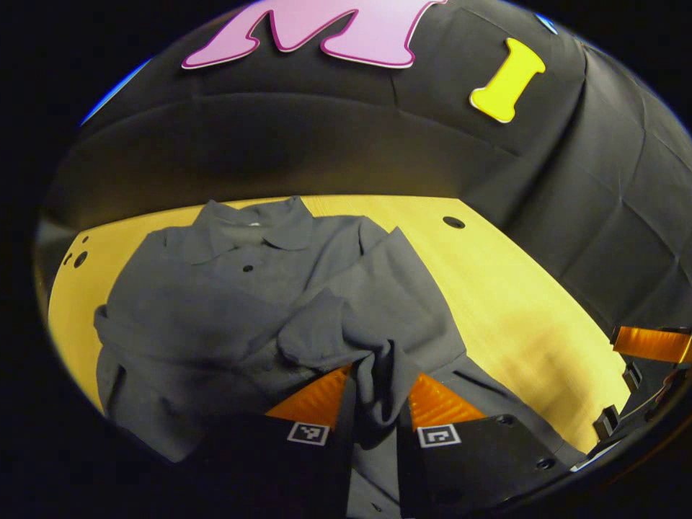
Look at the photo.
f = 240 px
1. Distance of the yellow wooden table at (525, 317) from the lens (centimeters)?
25 cm.
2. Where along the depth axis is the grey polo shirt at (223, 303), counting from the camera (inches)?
9 in.
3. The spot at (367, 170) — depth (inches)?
17 in.
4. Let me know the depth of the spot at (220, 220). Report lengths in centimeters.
35 cm.
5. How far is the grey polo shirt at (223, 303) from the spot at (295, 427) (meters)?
0.20 m.
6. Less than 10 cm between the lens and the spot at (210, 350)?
No.
